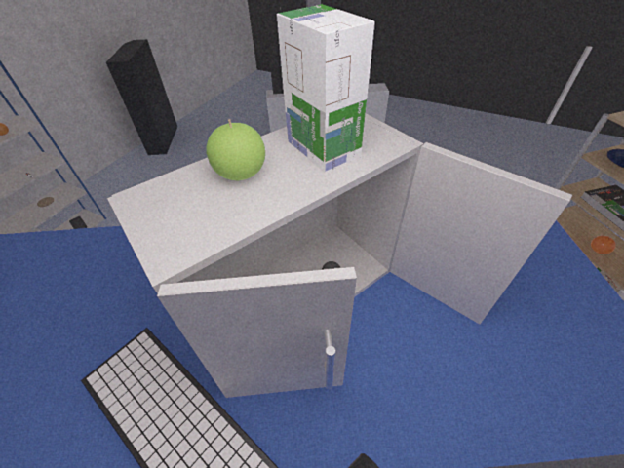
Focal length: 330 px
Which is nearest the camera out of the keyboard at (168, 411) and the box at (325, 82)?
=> the box
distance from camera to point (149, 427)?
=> around 20.3 inches
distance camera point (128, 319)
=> around 26.2 inches
